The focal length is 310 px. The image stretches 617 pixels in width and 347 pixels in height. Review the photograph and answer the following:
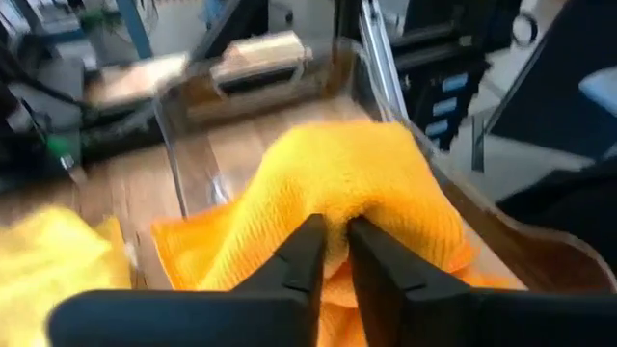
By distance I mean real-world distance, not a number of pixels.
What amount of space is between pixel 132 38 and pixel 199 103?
174.8 cm

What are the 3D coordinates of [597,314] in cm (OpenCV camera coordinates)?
(3.3, 1.6, 3.6)

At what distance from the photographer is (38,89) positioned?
1.031ft

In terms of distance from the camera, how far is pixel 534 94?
101.6cm

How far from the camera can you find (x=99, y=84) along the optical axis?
371mm

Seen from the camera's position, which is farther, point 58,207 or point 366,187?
point 58,207

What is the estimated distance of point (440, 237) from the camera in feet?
0.340

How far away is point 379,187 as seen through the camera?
0.337 ft

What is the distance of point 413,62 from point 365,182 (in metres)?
0.348

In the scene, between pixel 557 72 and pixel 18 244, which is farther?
pixel 557 72

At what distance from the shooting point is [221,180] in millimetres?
295

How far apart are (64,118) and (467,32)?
522mm

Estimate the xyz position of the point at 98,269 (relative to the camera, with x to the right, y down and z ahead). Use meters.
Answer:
(-0.133, 0.058, 0.194)

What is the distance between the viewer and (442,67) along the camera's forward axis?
0.429 m

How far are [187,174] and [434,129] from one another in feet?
1.280

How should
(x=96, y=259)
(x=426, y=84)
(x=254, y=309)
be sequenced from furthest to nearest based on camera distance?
(x=426, y=84), (x=96, y=259), (x=254, y=309)

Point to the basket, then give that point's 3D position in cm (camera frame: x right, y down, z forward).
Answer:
(184, 164), at (-12.5, -1.2, 30.8)

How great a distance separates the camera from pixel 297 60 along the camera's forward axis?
0.358 m
